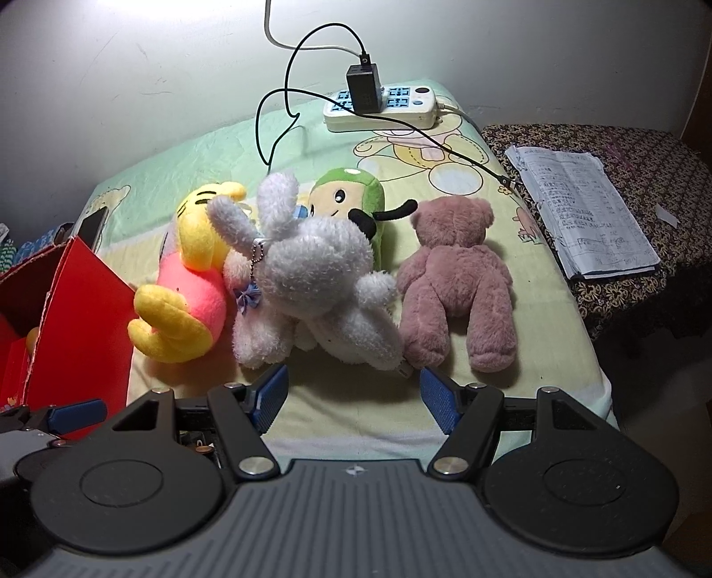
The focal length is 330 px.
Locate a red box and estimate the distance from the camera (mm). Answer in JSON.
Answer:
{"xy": [75, 320], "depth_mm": 235}

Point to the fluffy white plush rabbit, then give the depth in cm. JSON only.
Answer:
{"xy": [311, 284], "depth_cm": 20.7}

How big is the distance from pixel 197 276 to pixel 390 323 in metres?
0.164

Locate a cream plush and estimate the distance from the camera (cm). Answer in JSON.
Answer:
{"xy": [258, 329], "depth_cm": 25.6}

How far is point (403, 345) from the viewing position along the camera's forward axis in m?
0.242

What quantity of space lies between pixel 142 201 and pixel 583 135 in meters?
0.957

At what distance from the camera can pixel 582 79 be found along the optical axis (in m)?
0.525

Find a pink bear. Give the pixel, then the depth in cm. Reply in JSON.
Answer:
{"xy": [458, 276], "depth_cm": 25.9}

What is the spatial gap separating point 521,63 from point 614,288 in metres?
0.486

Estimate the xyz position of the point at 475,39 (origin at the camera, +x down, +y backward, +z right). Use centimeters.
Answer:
(-47.6, -47.1, 22.8)

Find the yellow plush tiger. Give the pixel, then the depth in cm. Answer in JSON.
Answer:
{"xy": [192, 276], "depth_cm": 25.6}

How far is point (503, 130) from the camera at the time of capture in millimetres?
630

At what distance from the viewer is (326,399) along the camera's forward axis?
266 millimetres

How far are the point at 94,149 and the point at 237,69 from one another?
0.377 m

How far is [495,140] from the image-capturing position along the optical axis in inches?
24.05

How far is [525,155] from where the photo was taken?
1.773 ft

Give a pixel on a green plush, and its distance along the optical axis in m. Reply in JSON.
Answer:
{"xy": [351, 190], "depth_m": 0.289}

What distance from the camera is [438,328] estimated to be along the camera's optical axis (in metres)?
0.247

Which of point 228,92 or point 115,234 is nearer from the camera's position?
point 115,234

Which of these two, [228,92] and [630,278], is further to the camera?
[228,92]

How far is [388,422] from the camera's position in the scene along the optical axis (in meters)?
0.249

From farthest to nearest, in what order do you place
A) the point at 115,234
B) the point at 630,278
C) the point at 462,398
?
the point at 115,234, the point at 630,278, the point at 462,398

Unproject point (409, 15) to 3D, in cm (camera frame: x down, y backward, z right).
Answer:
(-48.0, -43.1, 9.2)
